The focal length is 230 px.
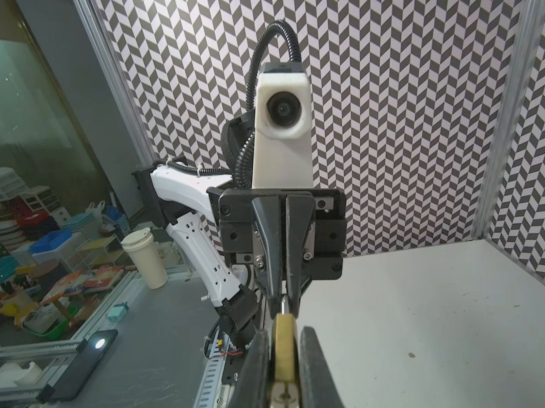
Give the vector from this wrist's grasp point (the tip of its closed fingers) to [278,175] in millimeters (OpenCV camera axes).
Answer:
(3, -75, 80)

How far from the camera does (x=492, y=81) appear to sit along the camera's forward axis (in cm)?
59.5

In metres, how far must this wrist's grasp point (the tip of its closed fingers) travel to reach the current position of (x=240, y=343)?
0.497

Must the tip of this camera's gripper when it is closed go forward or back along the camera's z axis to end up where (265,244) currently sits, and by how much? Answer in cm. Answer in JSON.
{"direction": "forward", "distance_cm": 3.5}

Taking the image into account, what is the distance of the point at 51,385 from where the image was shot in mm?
553

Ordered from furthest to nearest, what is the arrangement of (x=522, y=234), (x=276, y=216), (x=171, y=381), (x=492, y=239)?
1. (x=492, y=239)
2. (x=522, y=234)
3. (x=171, y=381)
4. (x=276, y=216)

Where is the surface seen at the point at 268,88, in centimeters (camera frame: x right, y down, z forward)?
(-0.2, -6.4, 13.9)

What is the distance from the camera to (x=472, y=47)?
570 mm

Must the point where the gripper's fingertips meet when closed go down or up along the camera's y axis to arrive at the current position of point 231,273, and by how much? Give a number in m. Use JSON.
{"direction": "down", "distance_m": 0.093}

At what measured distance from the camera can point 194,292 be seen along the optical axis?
0.740m

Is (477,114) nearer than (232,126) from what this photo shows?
No

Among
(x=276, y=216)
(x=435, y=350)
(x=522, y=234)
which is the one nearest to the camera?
(x=276, y=216)

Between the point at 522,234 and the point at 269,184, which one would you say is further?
the point at 522,234

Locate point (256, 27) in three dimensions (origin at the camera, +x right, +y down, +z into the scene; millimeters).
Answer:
(-37, -406, 586)

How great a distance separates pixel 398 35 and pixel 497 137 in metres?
0.400

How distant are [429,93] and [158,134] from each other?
772 millimetres

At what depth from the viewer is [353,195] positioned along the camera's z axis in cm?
74.1

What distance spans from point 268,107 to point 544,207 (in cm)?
79.8

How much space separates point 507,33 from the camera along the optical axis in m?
0.555

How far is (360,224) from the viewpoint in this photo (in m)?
0.779

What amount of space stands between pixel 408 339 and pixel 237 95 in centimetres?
70.5

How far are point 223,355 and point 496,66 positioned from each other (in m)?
0.968

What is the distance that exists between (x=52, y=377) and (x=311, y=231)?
82.3cm

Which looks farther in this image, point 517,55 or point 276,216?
point 517,55

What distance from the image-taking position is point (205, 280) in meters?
0.492

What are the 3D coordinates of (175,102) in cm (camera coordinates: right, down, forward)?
(-27.0, -26.6, 66.4)

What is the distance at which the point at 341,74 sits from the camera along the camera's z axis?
2.005ft
